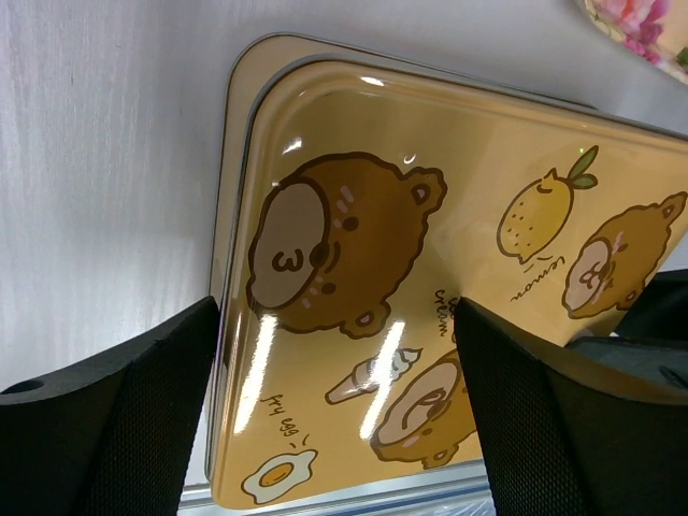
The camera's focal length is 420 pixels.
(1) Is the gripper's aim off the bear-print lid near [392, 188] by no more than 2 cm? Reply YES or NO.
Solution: NO
